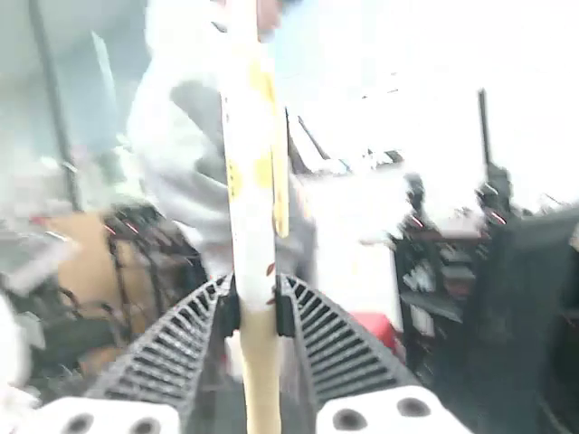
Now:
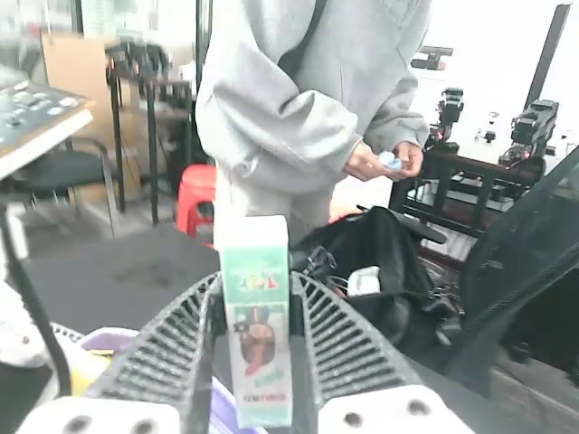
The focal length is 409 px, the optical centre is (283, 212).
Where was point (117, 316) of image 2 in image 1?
out of view
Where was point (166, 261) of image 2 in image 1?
hidden
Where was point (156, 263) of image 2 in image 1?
hidden
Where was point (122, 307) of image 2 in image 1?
out of view
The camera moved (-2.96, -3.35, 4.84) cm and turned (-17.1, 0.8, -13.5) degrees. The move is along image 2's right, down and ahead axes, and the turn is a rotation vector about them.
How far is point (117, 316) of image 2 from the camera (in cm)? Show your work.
Same point in image 1: out of view, so can't triangulate
Depth by eye ≈ 50.8 cm
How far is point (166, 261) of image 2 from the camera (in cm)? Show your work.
Same point in image 1: hidden, so can't triangulate
Depth by eye ≈ 62.9 cm
